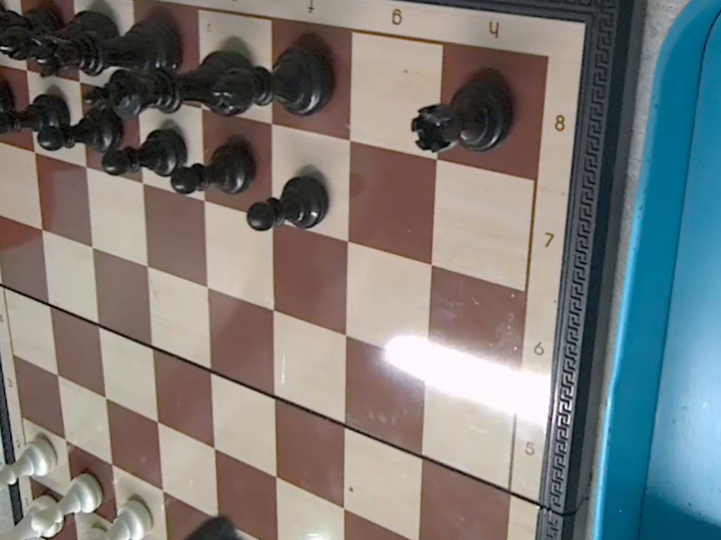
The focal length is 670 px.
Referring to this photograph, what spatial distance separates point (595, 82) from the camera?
0.516ft

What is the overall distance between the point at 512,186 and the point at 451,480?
0.311ft

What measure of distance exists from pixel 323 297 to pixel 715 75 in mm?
141

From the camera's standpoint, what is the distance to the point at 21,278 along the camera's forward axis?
34.4cm

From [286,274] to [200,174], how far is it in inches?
1.61

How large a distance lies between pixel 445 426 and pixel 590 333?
0.060m

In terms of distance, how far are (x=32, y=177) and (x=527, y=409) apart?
8.89 inches

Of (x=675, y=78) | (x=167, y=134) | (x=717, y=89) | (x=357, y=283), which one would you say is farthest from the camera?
(x=167, y=134)

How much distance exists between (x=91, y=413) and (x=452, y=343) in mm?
193

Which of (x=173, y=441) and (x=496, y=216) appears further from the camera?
(x=173, y=441)

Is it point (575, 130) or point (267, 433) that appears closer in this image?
point (575, 130)

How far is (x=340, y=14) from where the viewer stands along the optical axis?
0.656ft

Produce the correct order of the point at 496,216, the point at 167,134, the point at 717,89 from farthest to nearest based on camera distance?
the point at 167,134 > the point at 496,216 > the point at 717,89

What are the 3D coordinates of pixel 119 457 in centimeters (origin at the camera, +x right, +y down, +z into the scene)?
(-9.4, 7.1, 33.8)

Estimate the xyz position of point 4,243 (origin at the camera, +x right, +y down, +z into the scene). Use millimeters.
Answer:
(-144, -14, 344)

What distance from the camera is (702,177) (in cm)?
15.9

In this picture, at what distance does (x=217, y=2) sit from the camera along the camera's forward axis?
228 mm

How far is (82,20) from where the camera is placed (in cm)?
25.9

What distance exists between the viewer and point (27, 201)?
0.324 m

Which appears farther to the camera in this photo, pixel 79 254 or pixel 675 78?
pixel 79 254

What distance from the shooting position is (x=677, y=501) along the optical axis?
0.629ft

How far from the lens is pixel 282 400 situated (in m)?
0.264

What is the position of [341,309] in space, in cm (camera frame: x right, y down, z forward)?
(-0.3, 1.1, 23.3)
